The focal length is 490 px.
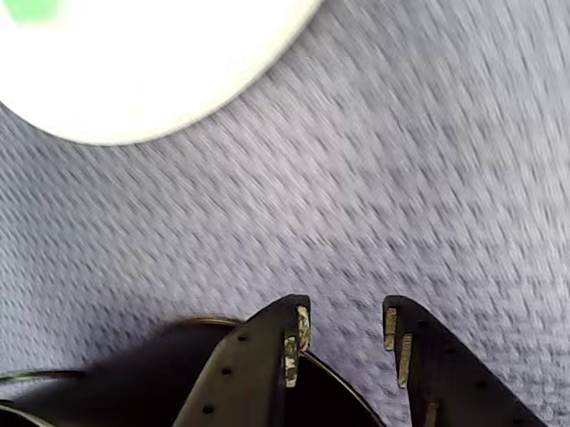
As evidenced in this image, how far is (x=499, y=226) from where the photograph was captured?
14.3 centimetres

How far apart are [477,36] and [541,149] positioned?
0.038 m

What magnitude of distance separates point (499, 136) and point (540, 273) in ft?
0.152

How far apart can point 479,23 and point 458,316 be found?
97mm

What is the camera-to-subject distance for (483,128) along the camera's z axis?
135 millimetres

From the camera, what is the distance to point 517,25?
120 mm

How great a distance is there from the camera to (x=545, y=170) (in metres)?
0.131

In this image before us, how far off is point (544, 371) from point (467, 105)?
3.86 inches

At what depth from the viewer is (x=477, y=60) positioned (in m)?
0.129

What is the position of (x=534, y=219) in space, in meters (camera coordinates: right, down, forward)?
(0.065, 0.003, 0.137)

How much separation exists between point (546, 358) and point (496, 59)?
103 millimetres

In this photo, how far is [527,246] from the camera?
0.141 m

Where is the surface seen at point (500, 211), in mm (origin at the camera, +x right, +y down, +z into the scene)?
(55, 0, 141)

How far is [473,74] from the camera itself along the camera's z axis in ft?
0.430

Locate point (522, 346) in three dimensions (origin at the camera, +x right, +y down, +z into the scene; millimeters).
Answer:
(70, 48, 152)

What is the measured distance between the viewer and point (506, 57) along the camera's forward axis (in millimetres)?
125

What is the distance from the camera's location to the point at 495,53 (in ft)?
0.413
